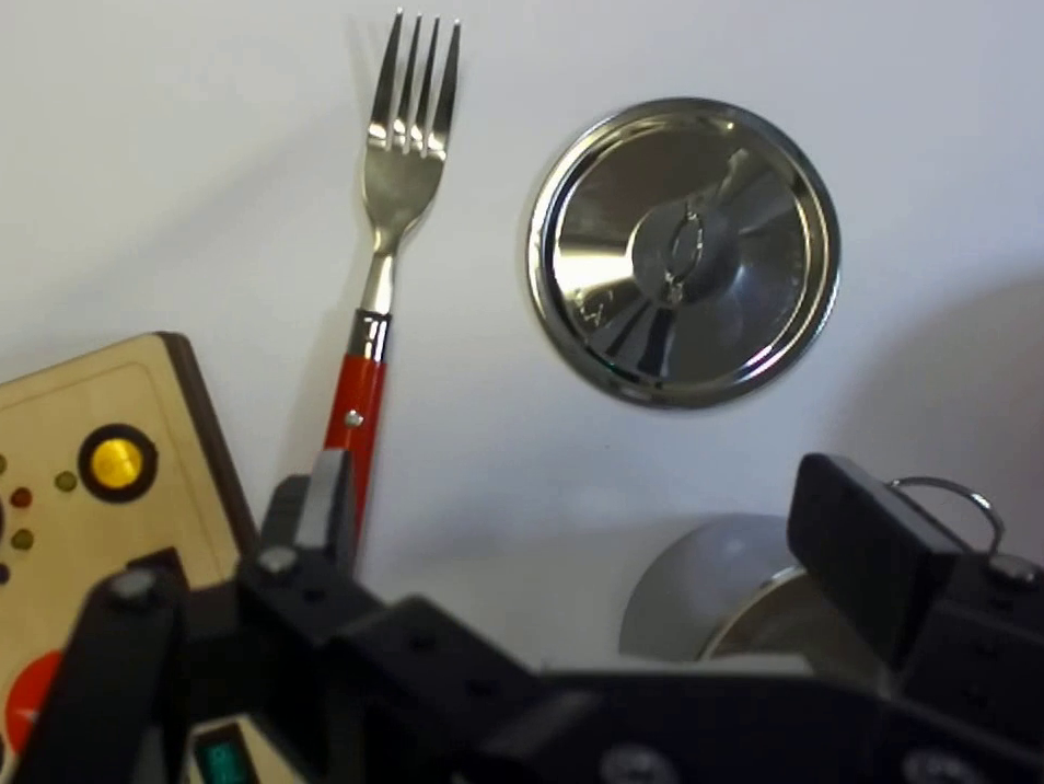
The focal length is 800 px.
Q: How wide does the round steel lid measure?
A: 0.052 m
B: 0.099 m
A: B
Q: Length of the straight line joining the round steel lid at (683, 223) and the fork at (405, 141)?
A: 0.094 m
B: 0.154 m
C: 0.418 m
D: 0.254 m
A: A
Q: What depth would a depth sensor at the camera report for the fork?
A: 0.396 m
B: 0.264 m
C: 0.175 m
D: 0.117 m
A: B
